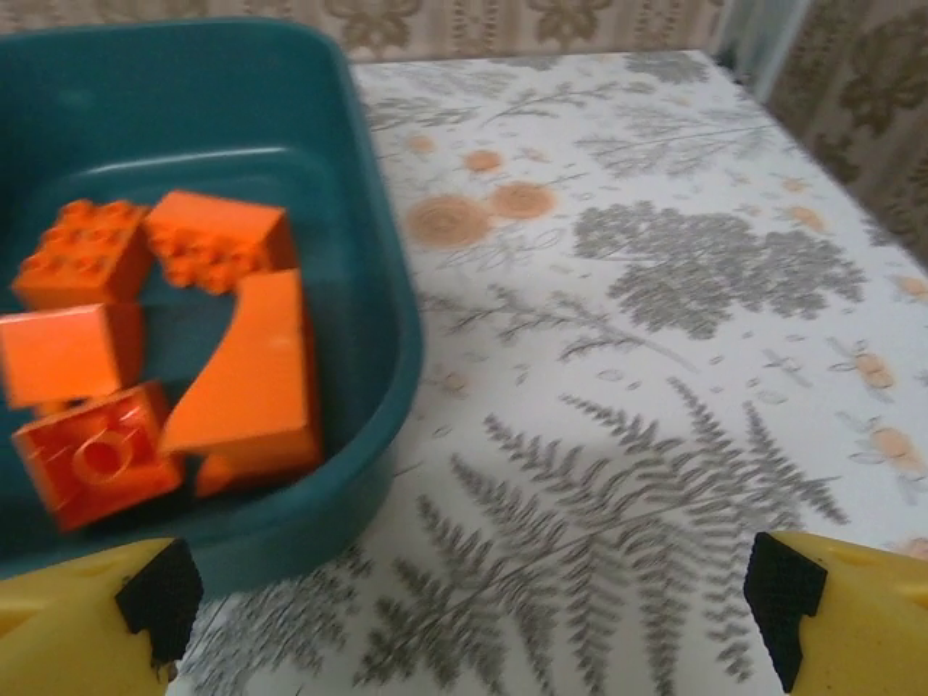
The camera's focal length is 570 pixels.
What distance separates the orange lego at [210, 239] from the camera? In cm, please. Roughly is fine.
21 centimetres.
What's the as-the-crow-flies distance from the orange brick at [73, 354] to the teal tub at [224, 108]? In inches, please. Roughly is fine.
6 inches.
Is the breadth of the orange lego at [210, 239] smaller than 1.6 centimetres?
No.
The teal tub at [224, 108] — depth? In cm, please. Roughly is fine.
27 centimetres.
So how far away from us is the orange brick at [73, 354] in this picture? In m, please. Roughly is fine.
0.18 metres.
